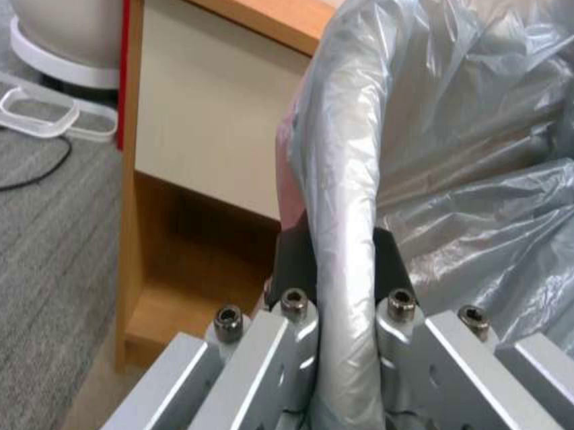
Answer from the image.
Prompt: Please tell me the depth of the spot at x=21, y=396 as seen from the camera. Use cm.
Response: 45 centimeters

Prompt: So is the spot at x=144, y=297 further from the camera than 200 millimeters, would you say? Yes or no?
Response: yes

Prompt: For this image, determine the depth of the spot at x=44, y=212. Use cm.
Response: 66 centimeters

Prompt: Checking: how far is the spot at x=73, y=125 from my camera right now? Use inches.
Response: 34 inches

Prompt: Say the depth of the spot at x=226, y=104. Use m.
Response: 0.33 meters

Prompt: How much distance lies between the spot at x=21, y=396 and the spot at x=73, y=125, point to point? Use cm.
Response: 59 centimeters

